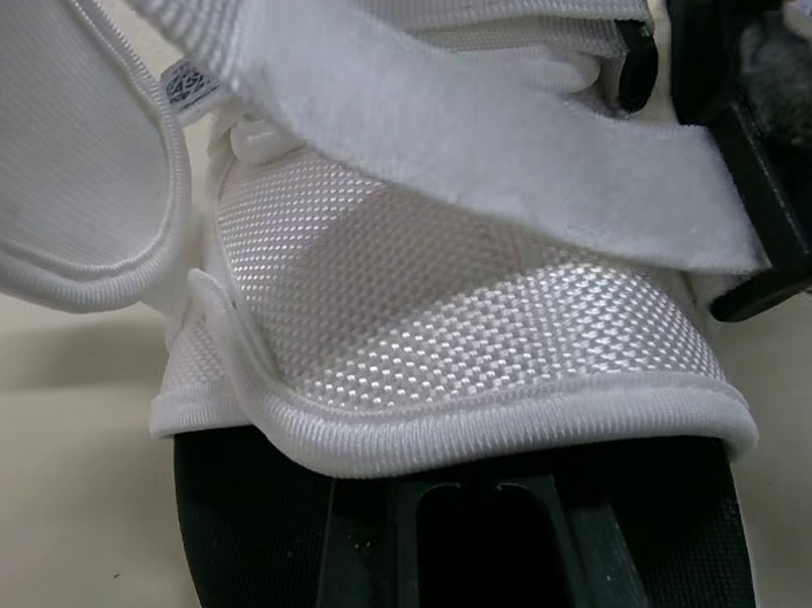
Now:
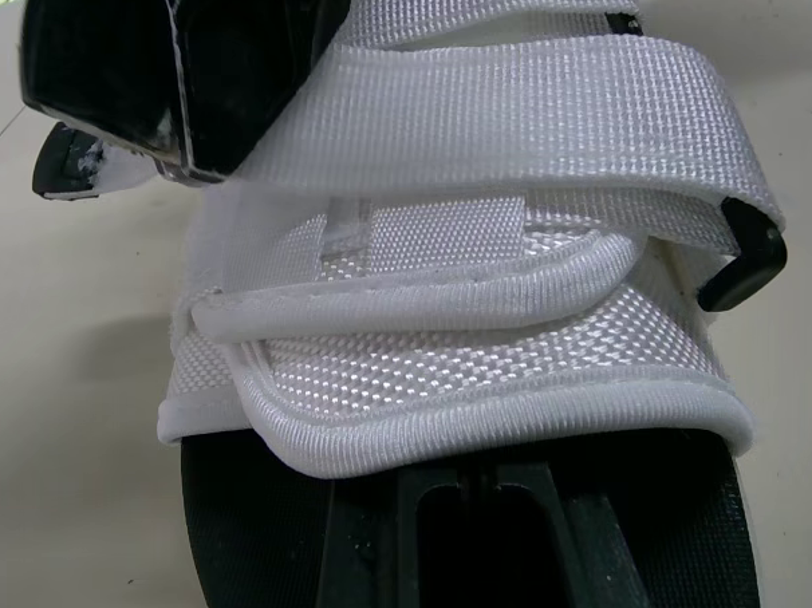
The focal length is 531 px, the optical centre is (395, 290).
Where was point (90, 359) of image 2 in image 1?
[79, 352]
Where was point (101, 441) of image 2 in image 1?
[90, 436]
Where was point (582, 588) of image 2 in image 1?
on the gripper
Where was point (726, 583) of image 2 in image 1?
on the gripper
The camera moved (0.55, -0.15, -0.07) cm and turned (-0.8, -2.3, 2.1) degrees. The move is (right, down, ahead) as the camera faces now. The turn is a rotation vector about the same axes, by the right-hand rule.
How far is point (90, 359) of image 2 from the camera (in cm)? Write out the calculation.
Same point in image 1: (79, 352)
Lens distortion: small
Without the rotation = (79, 352) rotated by (0.8, 2.3, -2.1) degrees = (110, 354)
Disparity in x = 110 - 90 = 20 px
Pixels from centre = 110 - 395 = -285 px
Depth = (focal length * move right - pixels from centre * move ahead) / disparity = (531 * 0.55 - (-285) * (-0.07)) / 20 = (292.05 - 19.95) / 20 = 272.1 / 20 = 13.6 cm
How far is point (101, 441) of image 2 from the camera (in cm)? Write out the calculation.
Same point in image 1: (90, 436)
Lens distortion: small
Without the rotation = (90, 436) rotated by (0.8, 2.3, -2.1) degrees = (124, 435)
Disparity in x = 124 - 101 = 23 px
Pixels from centre = 124 - 395 = -271 px
Depth = (focal length * move right - pixels from centre * move ahead) / disparity = (531 * 0.55 - (-271) * (-0.07)) / 23 = (292.05 - 18.97) / 23 = 273.08 / 23 = 11.9 cm
